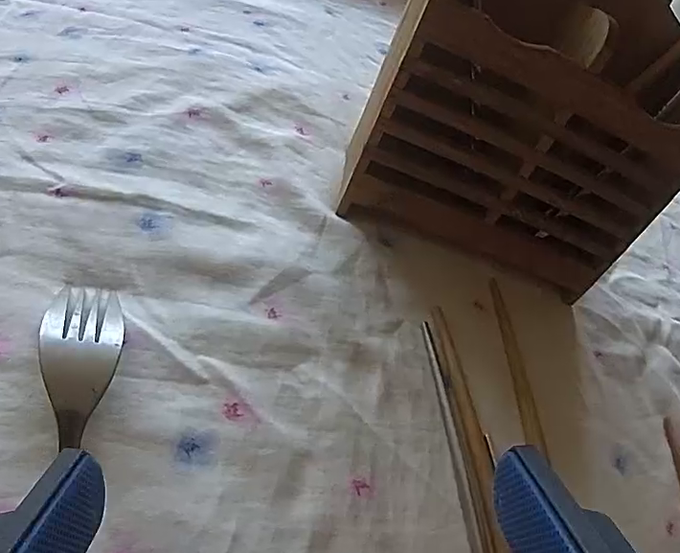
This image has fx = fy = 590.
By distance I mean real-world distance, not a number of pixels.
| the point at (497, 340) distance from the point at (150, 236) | 0.159 m |
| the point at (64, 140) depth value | 0.247 m |
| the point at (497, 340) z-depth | 0.264 m |
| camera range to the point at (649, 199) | 0.251 m |
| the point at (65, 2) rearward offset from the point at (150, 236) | 0.098 m |
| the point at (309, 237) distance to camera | 0.262 m |
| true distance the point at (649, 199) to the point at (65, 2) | 0.362 m |
